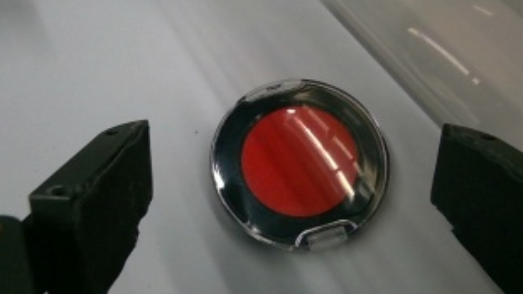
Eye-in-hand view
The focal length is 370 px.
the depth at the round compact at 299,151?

13.0 centimetres

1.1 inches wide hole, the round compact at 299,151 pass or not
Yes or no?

no

